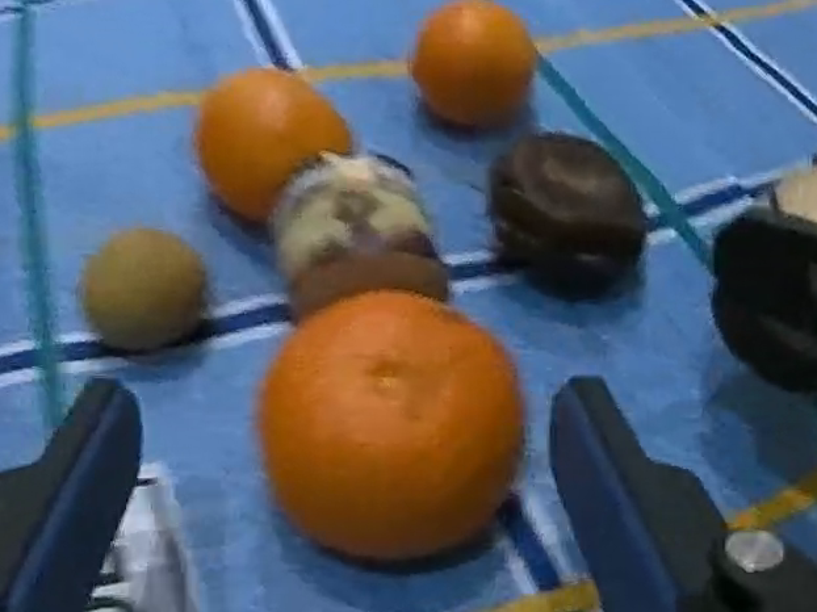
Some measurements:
what depth is the small brown-green fruit at (145, 284) at
Use cm. Tell me briefly.
Approximately 15.9 centimeters.
The small brown-green fruit at (145, 284) — how wide is it in reality in cm? Answer in a sentence.
I'd estimate 2.6 centimeters.
